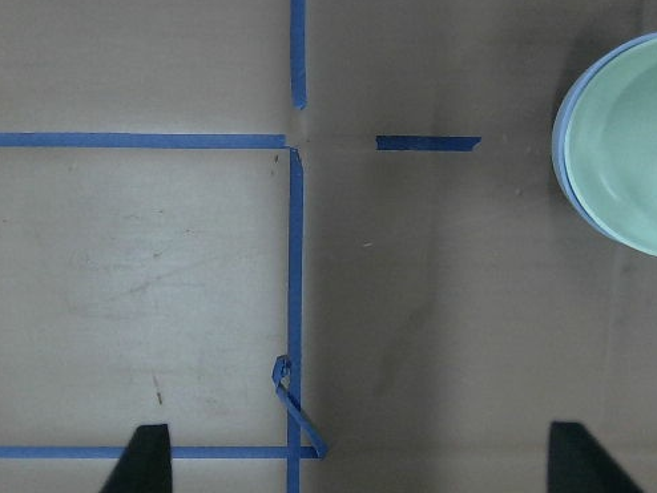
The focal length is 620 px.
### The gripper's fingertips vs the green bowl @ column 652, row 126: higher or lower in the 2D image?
Lower.

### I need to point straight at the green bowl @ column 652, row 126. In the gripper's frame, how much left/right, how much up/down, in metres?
0.223m right, 0.085m up.

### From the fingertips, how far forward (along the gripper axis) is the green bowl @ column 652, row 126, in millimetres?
278mm.

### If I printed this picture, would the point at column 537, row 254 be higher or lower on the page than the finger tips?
Higher.

